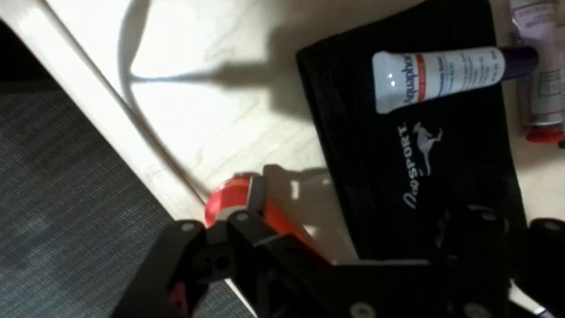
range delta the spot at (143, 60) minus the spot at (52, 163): -67.3 cm
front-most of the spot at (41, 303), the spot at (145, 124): the spot at (145, 124)
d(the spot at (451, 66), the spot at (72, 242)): 103.4 cm
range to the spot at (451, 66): 15.1 cm
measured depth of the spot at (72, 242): 89.6 cm
